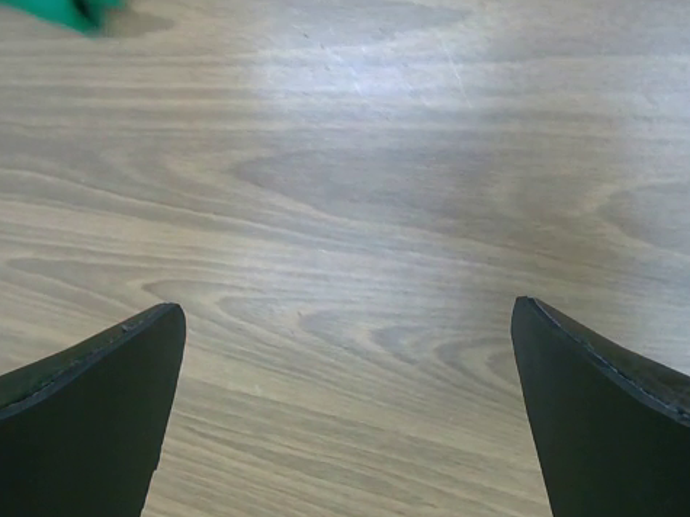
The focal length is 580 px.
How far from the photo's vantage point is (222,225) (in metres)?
0.27

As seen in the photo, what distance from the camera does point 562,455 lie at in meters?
0.11

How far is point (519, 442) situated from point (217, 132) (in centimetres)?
18.9

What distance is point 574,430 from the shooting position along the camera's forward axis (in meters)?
0.10

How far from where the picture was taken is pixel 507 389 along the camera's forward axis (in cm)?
23.6

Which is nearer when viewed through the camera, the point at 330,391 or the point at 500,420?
the point at 500,420

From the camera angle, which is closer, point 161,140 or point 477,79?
point 477,79

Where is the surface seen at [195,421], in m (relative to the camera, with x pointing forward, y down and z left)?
(0.306, 0.085, 0.078)

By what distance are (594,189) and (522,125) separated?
0.04m

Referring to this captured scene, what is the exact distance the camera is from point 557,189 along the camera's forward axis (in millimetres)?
211

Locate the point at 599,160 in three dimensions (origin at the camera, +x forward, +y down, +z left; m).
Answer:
(0.204, -0.036, -0.092)

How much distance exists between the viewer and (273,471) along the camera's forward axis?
29.2 centimetres

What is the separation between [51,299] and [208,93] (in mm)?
157

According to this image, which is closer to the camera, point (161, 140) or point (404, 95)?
point (404, 95)

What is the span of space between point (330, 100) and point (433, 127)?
4.6cm

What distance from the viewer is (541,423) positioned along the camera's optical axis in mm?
125

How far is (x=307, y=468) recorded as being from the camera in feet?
0.93

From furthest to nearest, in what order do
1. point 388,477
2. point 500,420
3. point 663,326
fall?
1. point 388,477
2. point 500,420
3. point 663,326

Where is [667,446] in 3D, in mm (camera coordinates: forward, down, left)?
(72, 24, -41)

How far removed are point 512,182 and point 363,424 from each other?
0.13 meters

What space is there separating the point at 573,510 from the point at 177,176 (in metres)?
0.23

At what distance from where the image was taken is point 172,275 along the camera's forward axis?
29.0 cm

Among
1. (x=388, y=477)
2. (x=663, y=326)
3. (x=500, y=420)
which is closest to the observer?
(x=663, y=326)
